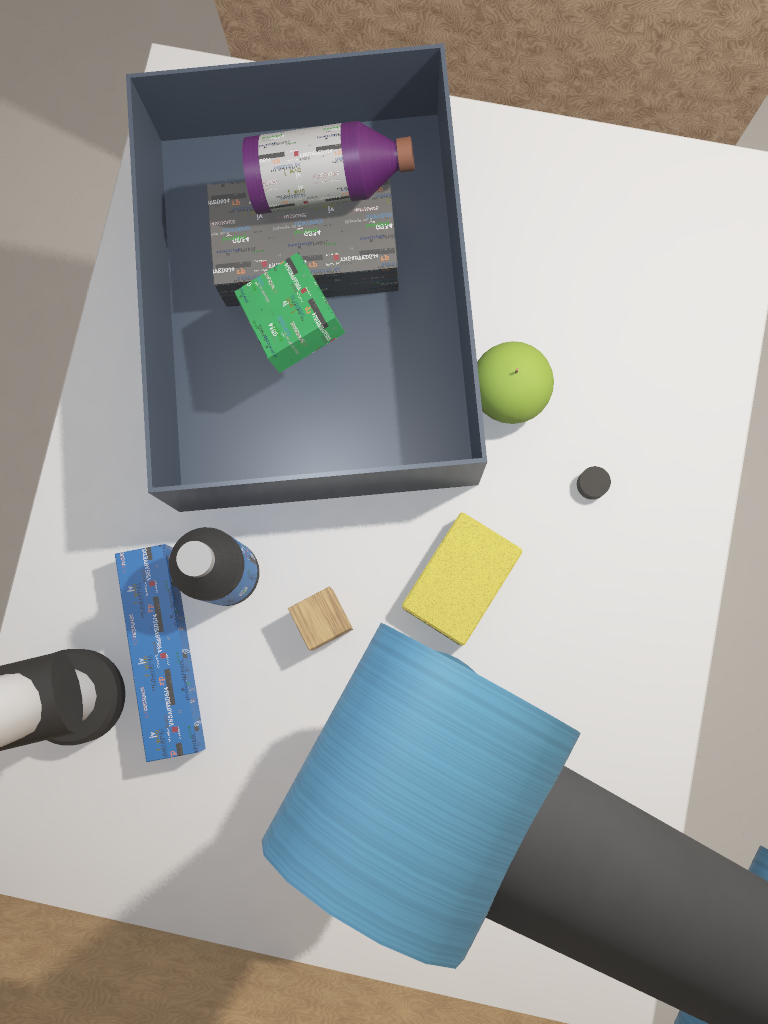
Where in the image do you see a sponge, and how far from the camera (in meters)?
[462, 579], 0.953 meters

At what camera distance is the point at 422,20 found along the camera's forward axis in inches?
48.70

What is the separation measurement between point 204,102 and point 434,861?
825 mm

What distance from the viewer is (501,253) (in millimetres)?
1030

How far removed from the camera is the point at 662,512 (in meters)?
0.987

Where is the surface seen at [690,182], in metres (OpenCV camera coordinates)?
(0.317, -0.341, 1.035)

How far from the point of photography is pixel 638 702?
37.86 inches

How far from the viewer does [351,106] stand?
1021 mm

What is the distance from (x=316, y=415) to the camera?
1.008 m

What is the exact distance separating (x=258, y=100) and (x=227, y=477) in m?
0.376

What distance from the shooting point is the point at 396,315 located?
1021 mm

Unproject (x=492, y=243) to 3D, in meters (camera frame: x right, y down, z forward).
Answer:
(0.112, -0.277, 1.032)

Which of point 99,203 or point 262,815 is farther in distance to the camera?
point 99,203

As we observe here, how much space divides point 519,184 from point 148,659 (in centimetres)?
60.9

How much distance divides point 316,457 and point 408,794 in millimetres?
622

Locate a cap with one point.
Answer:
[593, 482]

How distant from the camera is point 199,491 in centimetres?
89.8

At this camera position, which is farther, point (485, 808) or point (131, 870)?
point (131, 870)

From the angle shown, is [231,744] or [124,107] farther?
[124,107]
